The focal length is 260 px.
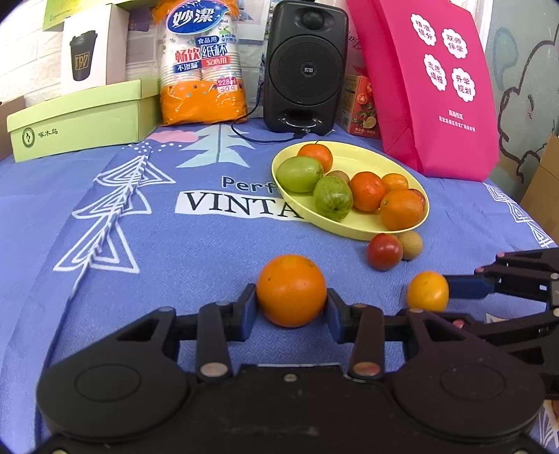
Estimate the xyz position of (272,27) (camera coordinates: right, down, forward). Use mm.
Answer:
(-25, -309, 308)

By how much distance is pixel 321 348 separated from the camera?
13.9cm

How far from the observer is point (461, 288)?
15.6cm

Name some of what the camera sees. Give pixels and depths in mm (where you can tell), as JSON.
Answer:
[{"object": "black speaker", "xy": [304, 66], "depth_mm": 342}, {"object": "yellow plate", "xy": [349, 231], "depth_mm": 219}, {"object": "small brown fruit", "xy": [411, 245], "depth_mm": 204}, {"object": "green box", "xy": [80, 122], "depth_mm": 266}, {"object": "red fruit", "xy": [384, 251], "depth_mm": 189}, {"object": "cable", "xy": [264, 141]}]

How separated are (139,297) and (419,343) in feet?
0.510

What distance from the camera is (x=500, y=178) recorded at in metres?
0.769

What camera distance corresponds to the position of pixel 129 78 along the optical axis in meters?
0.371

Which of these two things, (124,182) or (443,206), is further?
(443,206)

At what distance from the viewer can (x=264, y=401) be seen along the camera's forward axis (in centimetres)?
4.9

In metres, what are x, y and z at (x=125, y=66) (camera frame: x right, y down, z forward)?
(-0.315, -0.316, 0.353)

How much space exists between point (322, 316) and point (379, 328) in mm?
76

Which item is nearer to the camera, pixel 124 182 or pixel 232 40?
pixel 124 182

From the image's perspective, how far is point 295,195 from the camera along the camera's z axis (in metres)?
0.257

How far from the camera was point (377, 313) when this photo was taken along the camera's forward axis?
0.097 m

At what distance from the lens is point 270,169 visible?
0.990ft

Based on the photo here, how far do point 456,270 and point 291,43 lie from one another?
1.217ft

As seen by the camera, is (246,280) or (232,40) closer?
(246,280)

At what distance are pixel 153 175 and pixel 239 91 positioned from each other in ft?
0.729
